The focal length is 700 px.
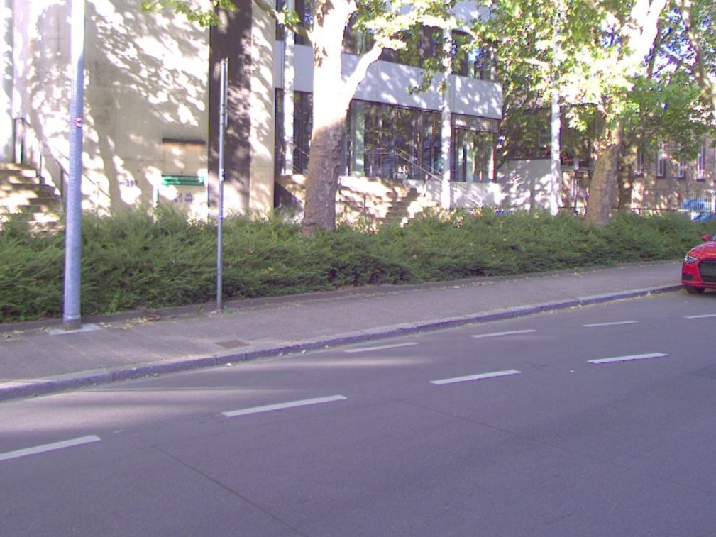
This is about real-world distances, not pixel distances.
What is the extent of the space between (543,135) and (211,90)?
85.2ft

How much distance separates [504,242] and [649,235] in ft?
17.8

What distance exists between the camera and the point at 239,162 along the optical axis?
18.9m

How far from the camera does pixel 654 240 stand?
18215 mm

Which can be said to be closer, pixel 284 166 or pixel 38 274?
pixel 38 274

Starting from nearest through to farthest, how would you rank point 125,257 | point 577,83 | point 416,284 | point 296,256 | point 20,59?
1. point 125,257
2. point 296,256
3. point 416,284
4. point 577,83
5. point 20,59

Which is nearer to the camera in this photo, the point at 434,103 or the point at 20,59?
the point at 20,59

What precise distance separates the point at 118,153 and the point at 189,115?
2169mm

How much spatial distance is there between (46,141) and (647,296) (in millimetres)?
13199

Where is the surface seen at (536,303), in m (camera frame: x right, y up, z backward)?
(2.70, -0.51, -11.03)

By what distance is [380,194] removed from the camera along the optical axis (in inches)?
860

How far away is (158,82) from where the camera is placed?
17024mm

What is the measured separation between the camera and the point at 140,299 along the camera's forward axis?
8.81 metres

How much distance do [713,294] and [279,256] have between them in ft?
25.9

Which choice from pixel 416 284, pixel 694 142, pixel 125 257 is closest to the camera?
pixel 125 257

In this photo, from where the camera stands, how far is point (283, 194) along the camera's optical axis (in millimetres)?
20868

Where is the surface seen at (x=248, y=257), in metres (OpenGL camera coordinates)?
(-1.61, 0.15, -10.20)

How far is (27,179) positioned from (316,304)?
352 inches

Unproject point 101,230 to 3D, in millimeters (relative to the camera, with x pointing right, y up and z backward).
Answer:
(-3570, 509, -9611)

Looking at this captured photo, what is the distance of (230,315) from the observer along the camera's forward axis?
29.2ft

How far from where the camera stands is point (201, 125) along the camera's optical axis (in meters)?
18.0

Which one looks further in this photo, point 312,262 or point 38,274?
point 312,262

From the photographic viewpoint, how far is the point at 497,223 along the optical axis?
51.3 feet
